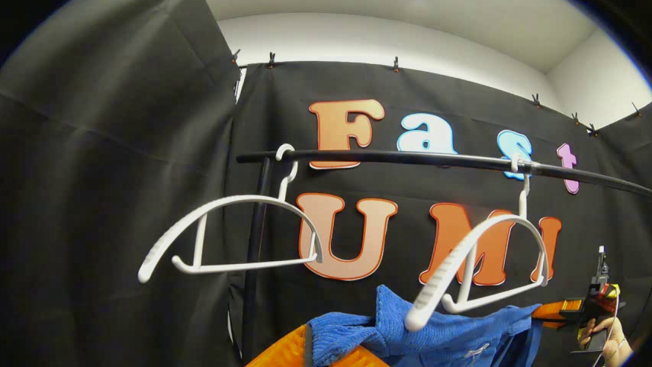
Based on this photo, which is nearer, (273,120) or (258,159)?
(258,159)

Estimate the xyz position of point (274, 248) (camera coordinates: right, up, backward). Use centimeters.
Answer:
(-18.6, -26.2, -83.1)

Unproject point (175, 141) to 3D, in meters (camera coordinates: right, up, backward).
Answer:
(-0.402, 0.141, -0.564)

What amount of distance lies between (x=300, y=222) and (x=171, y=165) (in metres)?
0.475

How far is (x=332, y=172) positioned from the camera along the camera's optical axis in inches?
33.12

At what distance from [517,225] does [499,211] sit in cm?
10.6

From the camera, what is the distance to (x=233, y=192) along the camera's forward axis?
2.827 feet

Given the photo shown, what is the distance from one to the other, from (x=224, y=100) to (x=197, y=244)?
0.850m

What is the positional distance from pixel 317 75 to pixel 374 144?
456 mm

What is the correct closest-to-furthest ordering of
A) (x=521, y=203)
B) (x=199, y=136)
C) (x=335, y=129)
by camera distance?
(x=521, y=203)
(x=199, y=136)
(x=335, y=129)

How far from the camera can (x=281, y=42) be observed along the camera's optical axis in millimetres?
1279

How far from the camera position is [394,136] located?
85.5cm

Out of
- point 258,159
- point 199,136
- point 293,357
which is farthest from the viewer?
point 199,136

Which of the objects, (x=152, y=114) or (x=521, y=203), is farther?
(x=152, y=114)

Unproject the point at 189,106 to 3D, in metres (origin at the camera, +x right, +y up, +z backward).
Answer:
(-0.399, 0.274, -0.614)

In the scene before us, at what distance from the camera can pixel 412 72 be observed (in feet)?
3.134

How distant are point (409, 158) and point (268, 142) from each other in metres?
0.727

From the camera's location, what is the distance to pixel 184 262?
0.571m

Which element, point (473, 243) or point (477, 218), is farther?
point (477, 218)

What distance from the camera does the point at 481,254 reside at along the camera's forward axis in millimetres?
686

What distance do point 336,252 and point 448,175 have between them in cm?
49.3

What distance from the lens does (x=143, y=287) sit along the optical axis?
0.388m

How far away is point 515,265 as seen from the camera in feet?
2.120
